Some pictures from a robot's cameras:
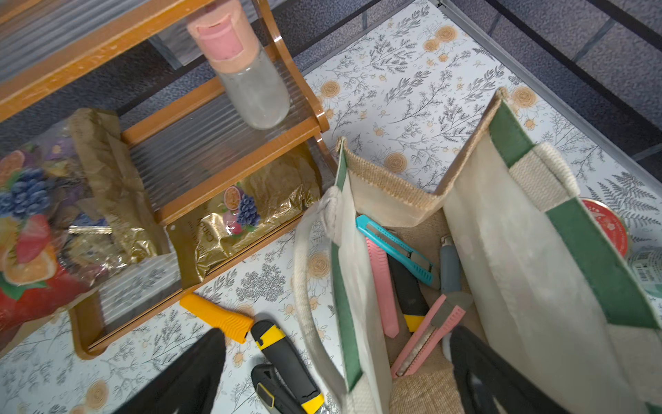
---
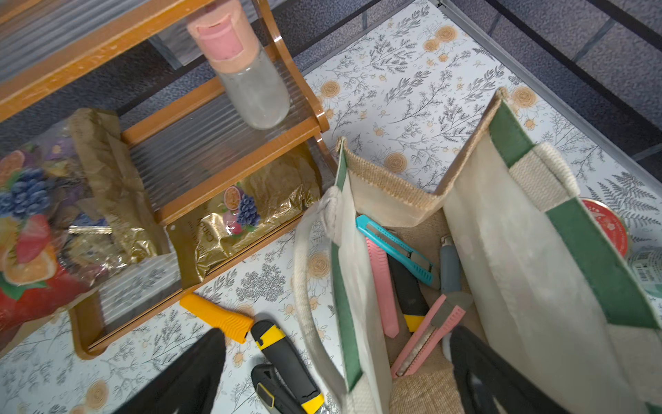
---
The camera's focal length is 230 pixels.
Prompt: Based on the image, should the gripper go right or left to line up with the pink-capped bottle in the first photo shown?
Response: Left

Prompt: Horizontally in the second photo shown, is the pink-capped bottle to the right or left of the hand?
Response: Left

